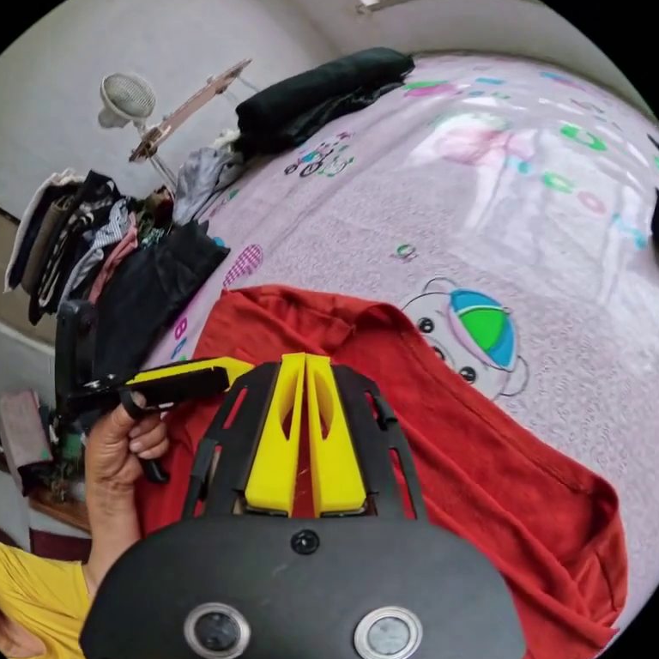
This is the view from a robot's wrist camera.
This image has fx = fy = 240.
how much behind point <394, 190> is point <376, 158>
6.6 centimetres
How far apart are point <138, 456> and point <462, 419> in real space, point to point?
33.1 centimetres
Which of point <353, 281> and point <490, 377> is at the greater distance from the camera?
point <353, 281>
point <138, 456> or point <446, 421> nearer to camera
point <446, 421>
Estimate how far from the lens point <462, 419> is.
15.6 centimetres
